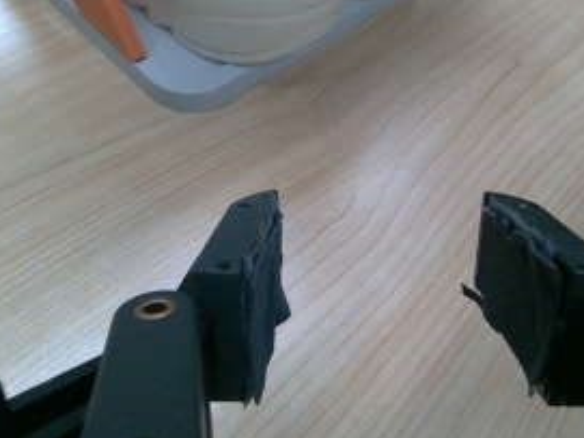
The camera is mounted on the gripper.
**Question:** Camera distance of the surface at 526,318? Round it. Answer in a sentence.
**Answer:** Relative to the camera, the surface at 526,318 sits at a depth of 0.08 metres.

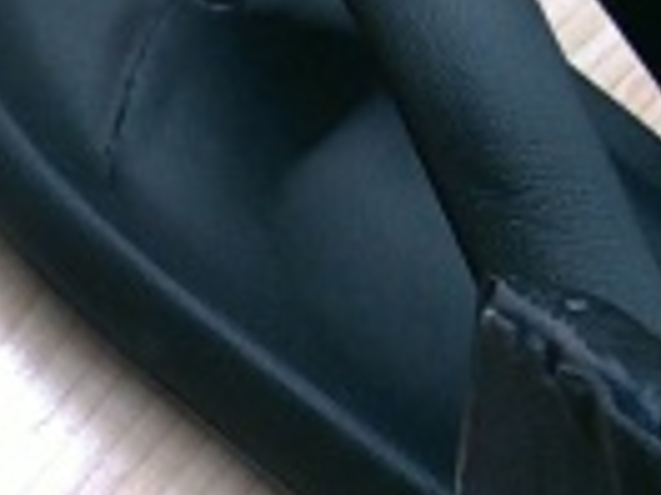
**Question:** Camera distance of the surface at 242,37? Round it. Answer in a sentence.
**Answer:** Relative to the camera, the surface at 242,37 sits at a depth of 0.21 metres.

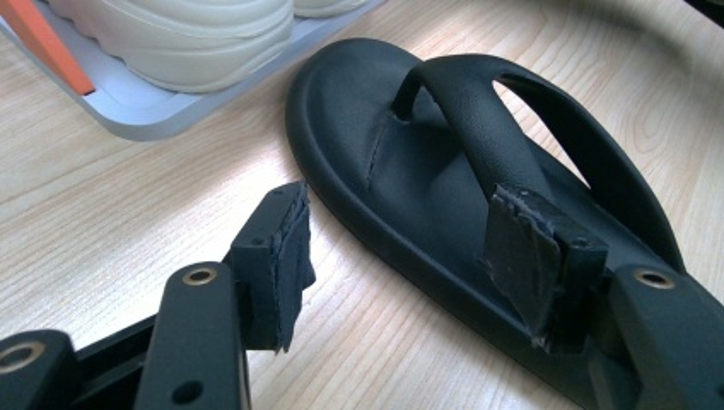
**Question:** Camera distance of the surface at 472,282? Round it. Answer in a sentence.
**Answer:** Relative to the camera, the surface at 472,282 sits at a depth of 0.16 metres.

